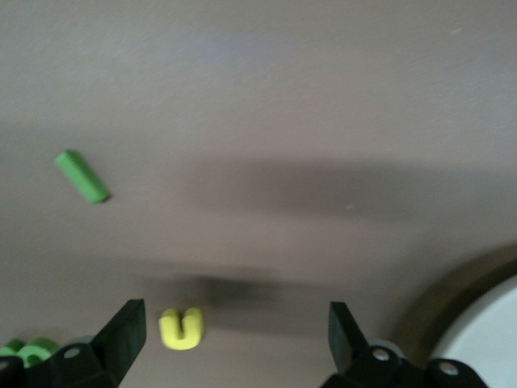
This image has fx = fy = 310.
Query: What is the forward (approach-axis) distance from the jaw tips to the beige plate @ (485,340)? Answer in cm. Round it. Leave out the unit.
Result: 2
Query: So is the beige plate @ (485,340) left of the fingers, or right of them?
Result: right
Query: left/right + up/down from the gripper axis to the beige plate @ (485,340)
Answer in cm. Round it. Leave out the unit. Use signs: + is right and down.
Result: (15, 3)
